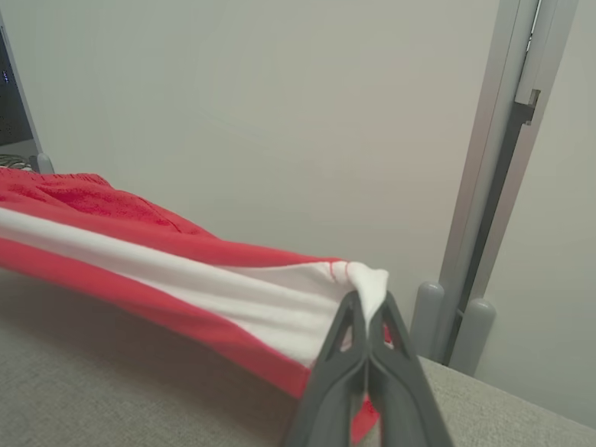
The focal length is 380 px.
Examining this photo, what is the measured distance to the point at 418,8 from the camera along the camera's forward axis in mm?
422

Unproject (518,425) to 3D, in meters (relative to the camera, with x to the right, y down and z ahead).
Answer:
(0.122, 0.113, 0.184)

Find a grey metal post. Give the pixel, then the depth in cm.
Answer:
[494, 151], 42.5 cm

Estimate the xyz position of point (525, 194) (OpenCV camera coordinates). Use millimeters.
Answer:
(264, -35, 409)

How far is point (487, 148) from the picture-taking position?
1.396ft

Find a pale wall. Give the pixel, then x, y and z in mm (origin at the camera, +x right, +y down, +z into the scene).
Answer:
(253, 113), at (-65, -166, 616)

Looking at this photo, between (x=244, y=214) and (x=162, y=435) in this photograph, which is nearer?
(x=162, y=435)

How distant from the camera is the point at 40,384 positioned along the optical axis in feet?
0.679

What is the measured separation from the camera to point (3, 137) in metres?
1.548

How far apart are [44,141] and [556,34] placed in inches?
43.14

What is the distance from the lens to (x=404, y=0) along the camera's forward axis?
0.428m

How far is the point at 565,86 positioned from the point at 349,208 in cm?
30.9

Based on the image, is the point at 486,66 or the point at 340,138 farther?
the point at 340,138

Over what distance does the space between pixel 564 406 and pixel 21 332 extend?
1.993 feet

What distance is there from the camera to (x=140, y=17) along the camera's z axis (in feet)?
2.254

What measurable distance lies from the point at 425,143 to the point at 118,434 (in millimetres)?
424

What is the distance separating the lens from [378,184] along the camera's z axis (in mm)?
524

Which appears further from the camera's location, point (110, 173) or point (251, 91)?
point (110, 173)

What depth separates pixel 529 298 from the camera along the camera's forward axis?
1.452 ft
